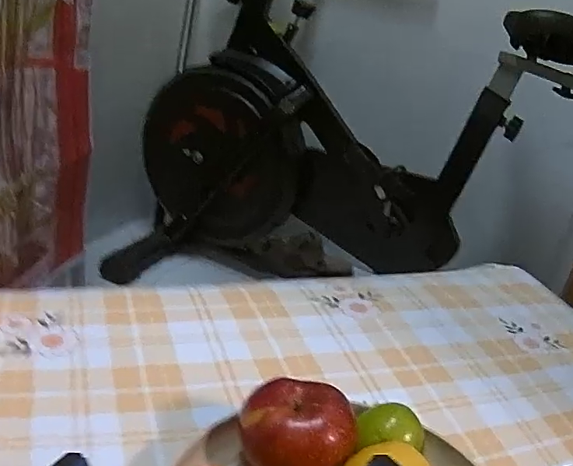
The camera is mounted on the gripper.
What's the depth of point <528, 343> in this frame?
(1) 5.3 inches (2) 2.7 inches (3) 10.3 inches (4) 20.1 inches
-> (4)
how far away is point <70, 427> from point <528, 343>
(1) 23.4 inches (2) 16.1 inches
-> (2)
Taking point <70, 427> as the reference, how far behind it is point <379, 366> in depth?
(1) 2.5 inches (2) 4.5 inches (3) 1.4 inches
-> (2)
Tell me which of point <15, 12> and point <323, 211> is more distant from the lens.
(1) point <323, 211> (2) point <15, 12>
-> (1)
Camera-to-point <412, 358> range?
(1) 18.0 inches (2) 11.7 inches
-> (1)
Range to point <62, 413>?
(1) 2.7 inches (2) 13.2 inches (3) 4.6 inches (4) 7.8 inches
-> (2)
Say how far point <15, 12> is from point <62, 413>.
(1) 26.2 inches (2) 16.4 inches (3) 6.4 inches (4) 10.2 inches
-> (1)
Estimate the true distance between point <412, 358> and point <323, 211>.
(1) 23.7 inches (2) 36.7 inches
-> (2)
